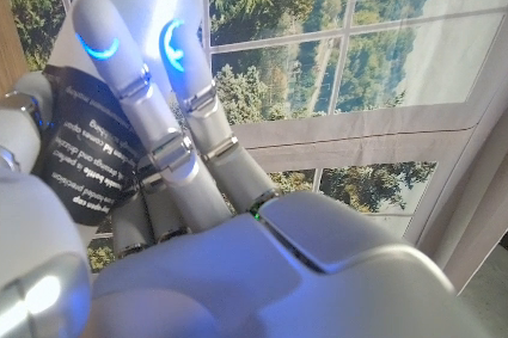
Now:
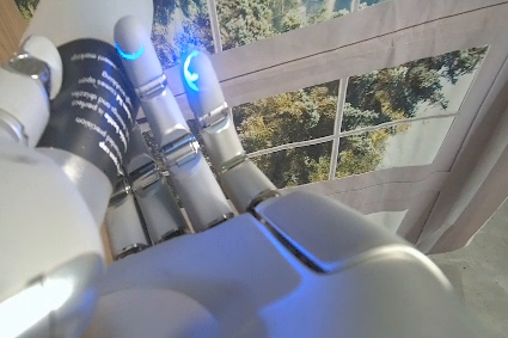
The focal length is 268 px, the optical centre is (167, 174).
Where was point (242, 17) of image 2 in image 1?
[234, 101]
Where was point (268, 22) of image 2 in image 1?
[257, 109]
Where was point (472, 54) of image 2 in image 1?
[424, 167]
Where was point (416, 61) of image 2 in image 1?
[380, 165]
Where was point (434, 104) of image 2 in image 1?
[394, 204]
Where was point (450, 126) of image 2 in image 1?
[407, 225]
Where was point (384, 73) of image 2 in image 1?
[353, 170]
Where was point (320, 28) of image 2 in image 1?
[301, 122]
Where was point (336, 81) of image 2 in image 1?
[312, 170]
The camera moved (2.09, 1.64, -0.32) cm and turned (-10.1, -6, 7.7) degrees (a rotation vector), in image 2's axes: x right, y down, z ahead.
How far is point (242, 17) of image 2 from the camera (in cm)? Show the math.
In image 1: (234, 101)
Lens distortion: small, but non-square pixels can throw off triangulation
Depth: about 40.5 cm
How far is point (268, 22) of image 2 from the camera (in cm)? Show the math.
In image 1: (257, 109)
Lens distortion: small, but non-square pixels can throw off triangulation
Depth: about 40.6 cm
